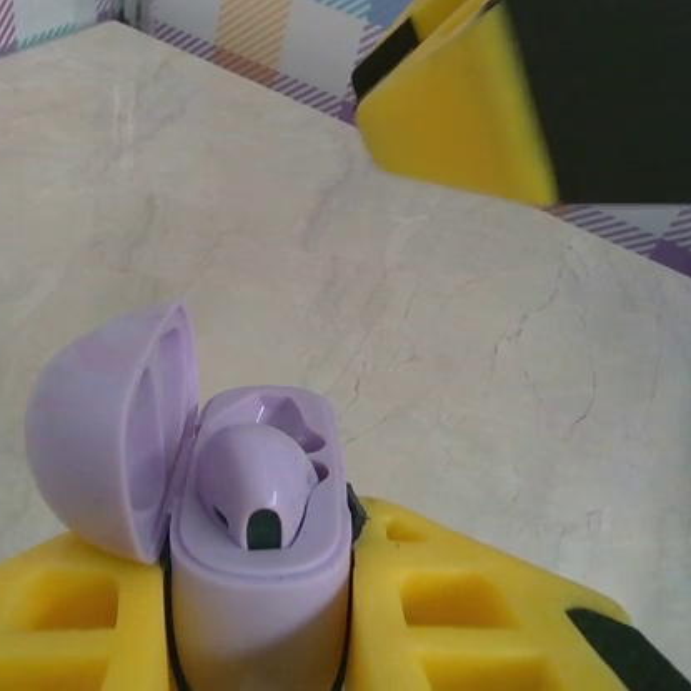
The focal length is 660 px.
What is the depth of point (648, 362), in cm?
46.6
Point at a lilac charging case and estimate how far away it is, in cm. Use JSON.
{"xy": [130, 465], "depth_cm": 6.7}
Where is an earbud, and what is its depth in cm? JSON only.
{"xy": [257, 475], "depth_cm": 6.8}
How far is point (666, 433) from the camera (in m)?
0.417
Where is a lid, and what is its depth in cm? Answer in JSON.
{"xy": [112, 403], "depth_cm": 6.5}
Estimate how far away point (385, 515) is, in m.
0.080
